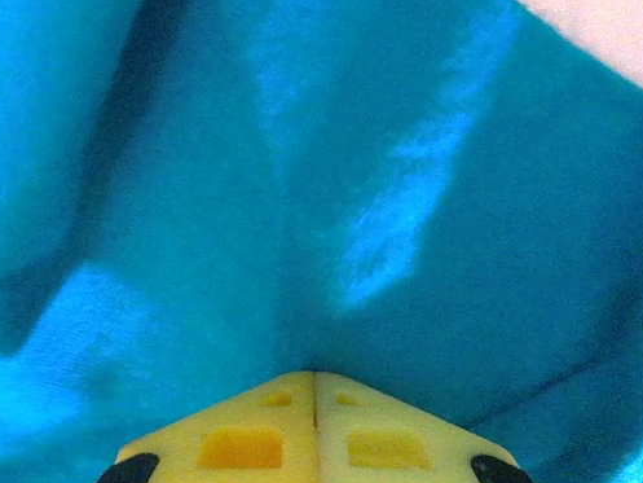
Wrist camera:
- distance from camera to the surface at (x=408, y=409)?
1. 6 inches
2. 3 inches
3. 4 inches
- 2
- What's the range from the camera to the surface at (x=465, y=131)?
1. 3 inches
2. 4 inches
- 1
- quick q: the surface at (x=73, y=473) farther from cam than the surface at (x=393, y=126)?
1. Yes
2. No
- 1
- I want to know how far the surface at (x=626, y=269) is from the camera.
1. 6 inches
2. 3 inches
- 2
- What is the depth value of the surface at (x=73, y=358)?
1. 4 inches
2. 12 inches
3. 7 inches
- 1
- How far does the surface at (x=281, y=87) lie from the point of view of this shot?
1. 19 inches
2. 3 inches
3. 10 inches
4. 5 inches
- 2
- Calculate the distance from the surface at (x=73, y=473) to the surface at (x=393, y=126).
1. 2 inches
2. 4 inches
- 2
